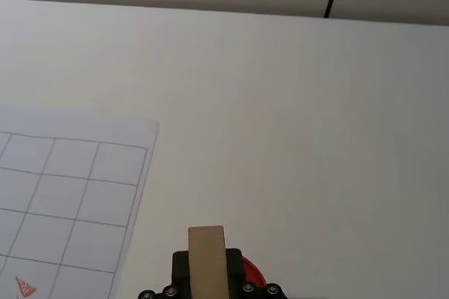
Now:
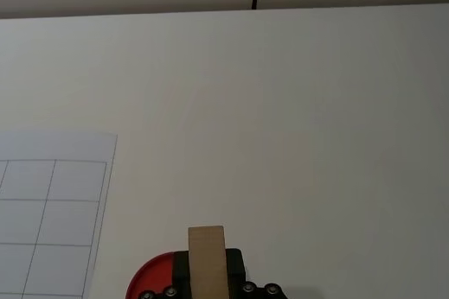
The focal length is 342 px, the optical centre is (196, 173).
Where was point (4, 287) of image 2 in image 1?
[44, 256]
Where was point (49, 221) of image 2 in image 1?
[89, 199]
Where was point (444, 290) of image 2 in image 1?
out of view
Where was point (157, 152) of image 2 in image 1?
[196, 144]
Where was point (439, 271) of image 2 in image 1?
out of view
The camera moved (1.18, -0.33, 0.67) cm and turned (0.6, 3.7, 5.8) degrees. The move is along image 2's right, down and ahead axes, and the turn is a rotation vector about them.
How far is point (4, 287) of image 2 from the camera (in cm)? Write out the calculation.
Same point in image 1: (44, 256)
Lens distortion: small
Corrected for the turn = (44, 256) rotated by (-0.6, -3.7, -5.8) degrees = (26, 279)
Shift in x = 26 − 4 = 22 px
Pixels from centre = 26 − 196 = -170 px
Depth = (focal length × move right − pixels from centre × move ahead) ÷ shift = (342 × 1.18 − (-170) × 0.67) ÷ 22 = (403.56 − (-113.9)) ÷ 22 = 517.46 ÷ 22 = 23.5 cm
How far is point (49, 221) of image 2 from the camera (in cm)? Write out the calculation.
Same point in image 1: (89, 199)
Lens distortion: small
Corrected for the turn = (89, 199) rotated by (-0.6, -3.7, -5.8) degrees = (68, 215)
Shift in x = 68 − 49 = 19 px
Pixels from centre = 68 − 196 = -128 px
Depth = (focal length × move right − pixels from centre × move ahead) ÷ shift = (342 × 1.18 − (-128) × 0.67) ÷ 19 = (403.56 − (-85.76)) ÷ 19 = 489.32 ÷ 19 = 25.8 cm
